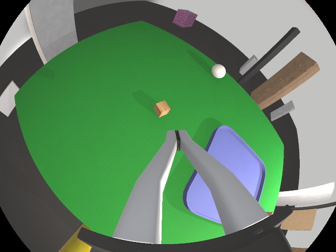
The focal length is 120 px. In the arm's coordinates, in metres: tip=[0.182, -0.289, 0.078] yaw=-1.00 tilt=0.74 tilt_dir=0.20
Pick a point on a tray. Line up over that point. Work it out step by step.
Tray: pixel (235, 161)
Spot straight below the gripper: (156, 150)
Offset right in the picture ≈ 0.229 m
Offset up in the picture ≈ -0.040 m
Picture right, in the arm's axes = (cos(yaw), sin(yaw)) = (cos(-1.00), sin(-1.00)) = (0.540, -0.841)
Picture up, in the arm's axes = (-sin(yaw), cos(yaw)) = (0.841, 0.540)
Move = offset right × picture right + offset up × picture up = 0.229 × (0.540, -0.841) + (-0.040) × (0.841, 0.540) = (0.090, -0.214) m
Goal = tip + move = (0.182, -0.289) + (0.090, -0.214) = (0.272, -0.503) m
Length of the move = √(0.090² + (-0.214)²) = 0.232 m
Lined up before the move (within 0.02 m)? 0.232 ≥ 0.02, so no
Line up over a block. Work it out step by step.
Block: pixel (161, 109)
Spot straight below the gripper: (156, 150)
Offset right in the picture ≈ 0.006 m
Offset up in the picture ≈ 0.085 m
Picture right, in the arm's axes = (cos(yaw), sin(yaw)) = (cos(-1.00), sin(-1.00)) = (0.540, -0.841)
Picture up, in the arm's axes = (-sin(yaw), cos(yaw)) = (0.841, 0.540)
Move = offset right × picture right + offset up × picture up = 0.006 × (0.540, -0.841) + 0.085 × (0.841, 0.540) = (0.075, 0.041) m
Goal = tip + move = (0.182, -0.289) + (0.075, 0.041) = (0.257, -0.248) m
Length of the move = √(0.075² + 0.041²) = 0.085 m
Lined up before the move (within 0.02 m)? 0.085 ≥ 0.02, so no
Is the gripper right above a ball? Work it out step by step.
Ball: pixel (218, 71)
Spot straight below the gripper: (156, 150)
Offset right in the picture ≈ 0.216 m
Offset up in the picture ≈ 0.273 m
Picture right, in the arm's axes = (cos(yaw), sin(yaw)) = (cos(-1.00), sin(-1.00)) = (0.540, -0.841)
Picture up, in the arm's axes = (-sin(yaw), cos(yaw)) = (0.841, 0.540)
Move = offset right × picture right + offset up × picture up = 0.216 × (0.540, -0.841) + 0.273 × (0.841, 0.540) = (0.346, -0.034) m
Goal = tip + move = (0.182, -0.289) + (0.346, -0.034) = (0.528, -0.323) m
Length of the move = √(0.346² + (-0.034)²) = 0.348 m
Lined up (within 0.02 m)? 0.348 ≥ 0.02, so no
